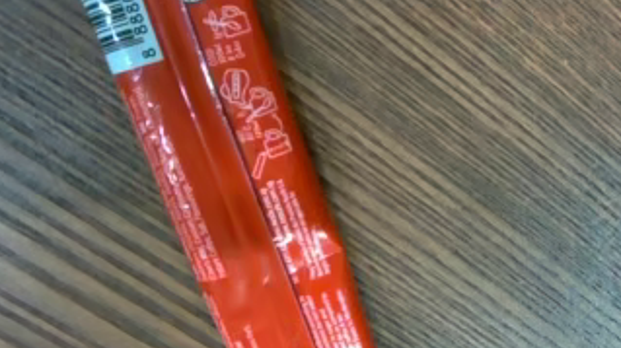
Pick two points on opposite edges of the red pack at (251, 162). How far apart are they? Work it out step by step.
Actual size: about 2.8 cm
Opposite edges: (164, 197), (302, 143)
Apparent size = sqrt((302 - 164)^2 + (197 - 143)^2) = 148 px
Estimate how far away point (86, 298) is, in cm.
13.5
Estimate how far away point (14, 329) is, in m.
0.14
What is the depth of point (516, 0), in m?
0.12
